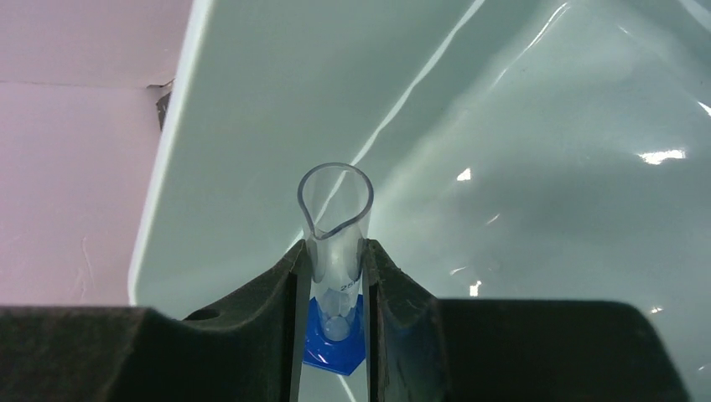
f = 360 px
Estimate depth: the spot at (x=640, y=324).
It's about 3.3 cm away.

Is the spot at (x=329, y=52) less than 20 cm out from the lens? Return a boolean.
True

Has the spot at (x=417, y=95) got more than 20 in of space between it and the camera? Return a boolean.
False

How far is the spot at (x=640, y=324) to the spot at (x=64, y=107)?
Around 66.2 cm.

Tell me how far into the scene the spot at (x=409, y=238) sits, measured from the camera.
Depth: 24.1 cm.

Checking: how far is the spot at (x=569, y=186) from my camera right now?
Its depth is about 17.0 cm.

